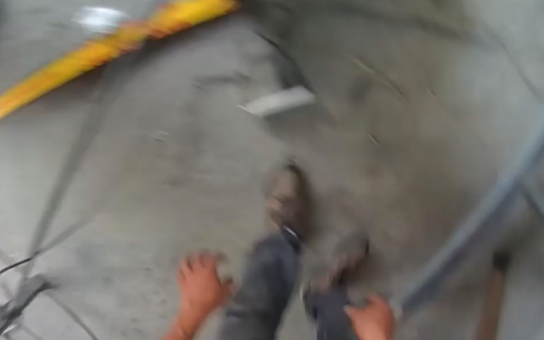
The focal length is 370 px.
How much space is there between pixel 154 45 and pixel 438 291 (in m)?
1.011

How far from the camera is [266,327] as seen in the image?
575mm

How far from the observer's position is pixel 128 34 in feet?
2.676

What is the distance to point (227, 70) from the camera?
84.7 centimetres

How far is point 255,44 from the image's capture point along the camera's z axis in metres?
0.838

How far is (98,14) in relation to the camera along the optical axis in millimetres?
811

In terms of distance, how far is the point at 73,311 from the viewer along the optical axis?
107.5cm

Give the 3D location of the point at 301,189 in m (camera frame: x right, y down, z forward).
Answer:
(0.076, 0.048, 0.938)

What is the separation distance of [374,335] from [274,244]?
35.1 cm

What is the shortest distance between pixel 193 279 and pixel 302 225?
1.480 ft

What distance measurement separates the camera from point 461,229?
865mm

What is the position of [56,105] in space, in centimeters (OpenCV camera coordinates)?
(-60.9, -19.9, 90.2)

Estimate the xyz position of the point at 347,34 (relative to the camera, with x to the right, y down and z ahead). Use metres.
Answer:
(0.189, -0.322, 0.820)

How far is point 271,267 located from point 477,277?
2.175 feet

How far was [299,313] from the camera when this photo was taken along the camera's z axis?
107.3 centimetres

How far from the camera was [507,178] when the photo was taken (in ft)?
2.651

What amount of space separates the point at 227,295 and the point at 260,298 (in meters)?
0.063
